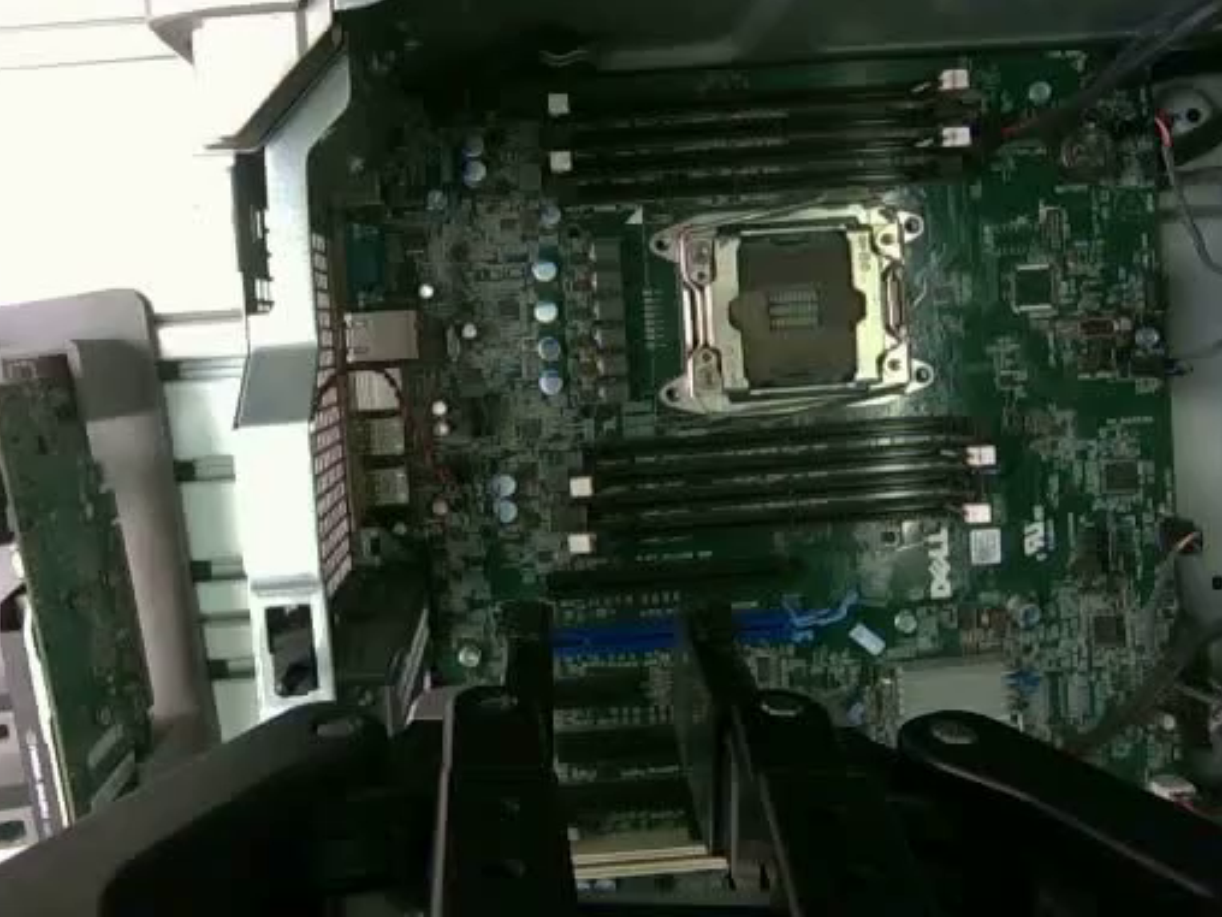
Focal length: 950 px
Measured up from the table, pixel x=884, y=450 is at 16 mm.
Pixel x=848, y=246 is 17 mm above the table.
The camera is 368 mm above the table.
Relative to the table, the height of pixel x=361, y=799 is 274 mm.
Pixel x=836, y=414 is 16 mm above the table.
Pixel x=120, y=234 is 0 mm above the table.
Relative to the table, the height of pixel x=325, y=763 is 276 mm.
